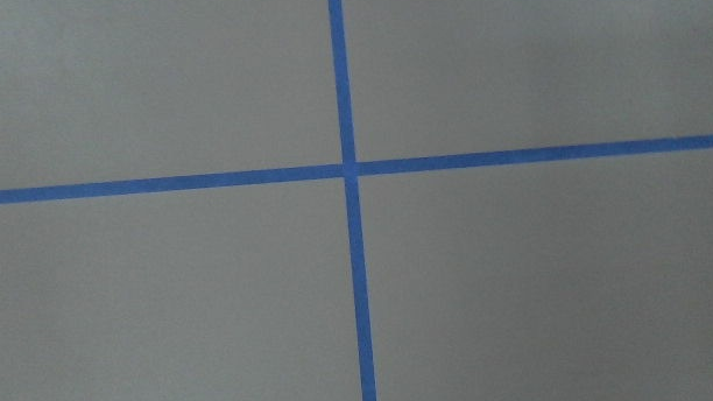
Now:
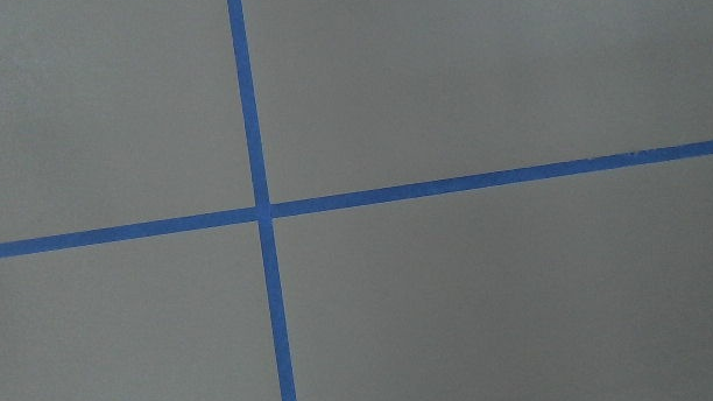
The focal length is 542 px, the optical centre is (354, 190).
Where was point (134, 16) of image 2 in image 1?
[282, 38]
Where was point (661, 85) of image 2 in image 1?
out of view
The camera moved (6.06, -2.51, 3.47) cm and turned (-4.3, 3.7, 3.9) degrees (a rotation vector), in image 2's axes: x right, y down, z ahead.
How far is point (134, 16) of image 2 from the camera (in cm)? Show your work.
In image 1: (282, 38)
Lens distortion: small
Without the rotation = (282, 38) rotated by (4.3, -3.7, -3.9) degrees = (232, -2)
Shift in x = 232 - 134 = 98 px
Pixels from centre = 232 - 354 = -122 px
Depth = (focal length · move right - pixels from centre · move ahead) / shift = (542 · 6.06 - (-122) · 3.47) / 98 = (3284.52 - (-423.34)) / 98 = 3707.86 / 98 = 37.8 cm
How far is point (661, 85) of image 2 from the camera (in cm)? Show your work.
In image 1: out of view, so can't triangulate
Estimated depth ≈ 38.9 cm
